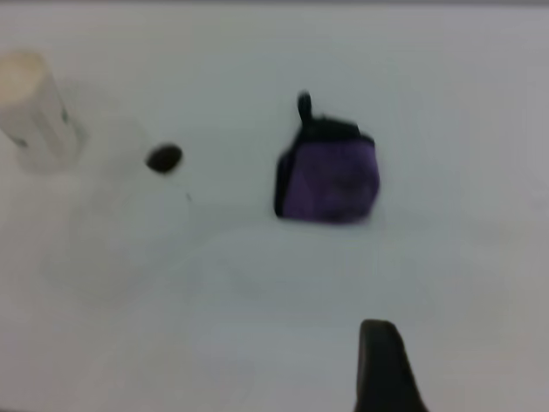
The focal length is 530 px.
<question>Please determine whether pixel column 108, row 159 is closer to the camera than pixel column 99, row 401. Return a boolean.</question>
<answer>False</answer>
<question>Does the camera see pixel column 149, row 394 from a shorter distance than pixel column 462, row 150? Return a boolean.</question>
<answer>True</answer>
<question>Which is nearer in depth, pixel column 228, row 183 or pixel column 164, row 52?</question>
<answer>Pixel column 228, row 183</answer>
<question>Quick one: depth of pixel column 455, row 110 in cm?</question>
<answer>Roughly 62.7 cm</answer>
